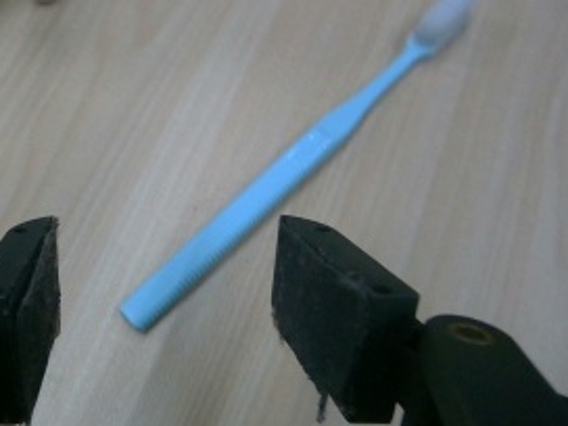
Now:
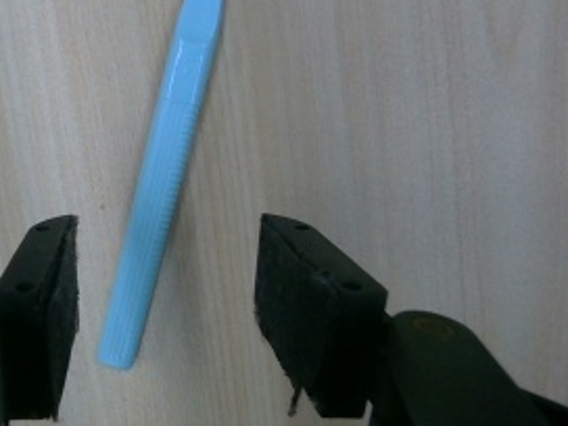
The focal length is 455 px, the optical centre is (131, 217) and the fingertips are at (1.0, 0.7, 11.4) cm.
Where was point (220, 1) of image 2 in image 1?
[357, 120]
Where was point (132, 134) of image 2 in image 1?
[245, 174]
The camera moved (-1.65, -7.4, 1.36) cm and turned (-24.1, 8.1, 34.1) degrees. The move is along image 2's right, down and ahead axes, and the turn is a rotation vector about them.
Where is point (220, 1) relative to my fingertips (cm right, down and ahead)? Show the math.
Same point in image 1: (357, 120)
Lens distortion: small
Corrected for the turn = (357, 120) rotated by (24.1, -8.1, -34.1) degrees = (159, -219)
Disparity in y = -219 - 1 = -220 px
Pixels from centre = -219 - 217 = -436 px
Depth = (focal length * move down - pixels from centre * move ahead) / disparity = (455 * (-7.4) - (-436) * 1.36) / (-220) = (-3367 - (-592.96)) / (-220) = -2774.04 / (-220) = 12.6 cm
Right of the camera = (x - centre x) * depth / focal length = (220 - 131) * 12.6 / 455 = 2.5 cm
Down from the camera = (y - centre y) * depth / focal length = (1 - 217) * 12.6 / 455 = -6.0 cm
From the fingertips = (right, down, depth) - fingertips = (2.5, -6.0, 12.6) - (1.0, 0.7, 11.4) = (1.5, -6.7, 1.2) cm
Is that point where the fingertips would close? no
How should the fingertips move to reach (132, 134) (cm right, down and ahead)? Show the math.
Same point in image 1: (245, 174)
Lens distortion: small
Corrected for the turn = (245, 174) rotated by (24.1, -8.1, -34.1) degrees = (83, -75)
Disparity in y = -75 - 134 = -209 px
Pixels from centre = -75 - 217 = -292 px
Depth = (focal length * move down - pixels from centre * move ahead) / disparity = (455 * (-7.4) - (-292) * 1.36) / (-209) = (-3367 - (-397.12)) / (-209) = -2969.88 / (-209) = 14.2 cm
Right of the camera = (x - centre x) * depth / focal length = (132 - 131) * 14.2 / 455 = 0.0 cm
Down from the camera = (y - centre y) * depth / focal length = (134 - 217) * 14.2 / 455 = -2.6 cm
From the fingertips = (right, down, depth) - fingertips = (0.0, -2.6, 14.2) - (1.0, 0.7, 11.4) = (-1.0, -3.3, 2.8) cm
Is that point where the fingertips would close? no
